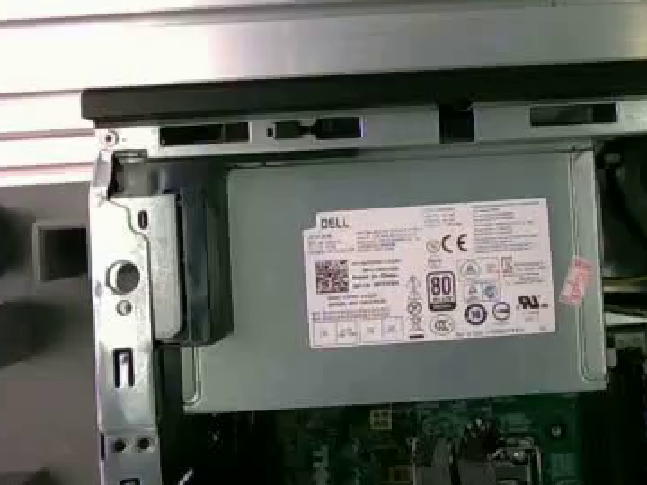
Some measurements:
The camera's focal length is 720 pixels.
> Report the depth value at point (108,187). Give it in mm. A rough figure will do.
218
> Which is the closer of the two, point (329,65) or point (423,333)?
point (423,333)
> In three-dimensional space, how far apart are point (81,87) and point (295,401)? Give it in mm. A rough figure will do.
243
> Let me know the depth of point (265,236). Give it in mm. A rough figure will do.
227
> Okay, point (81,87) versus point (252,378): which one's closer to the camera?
point (252,378)
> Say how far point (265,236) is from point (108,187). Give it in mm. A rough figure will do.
48
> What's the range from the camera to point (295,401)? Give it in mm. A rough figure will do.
229
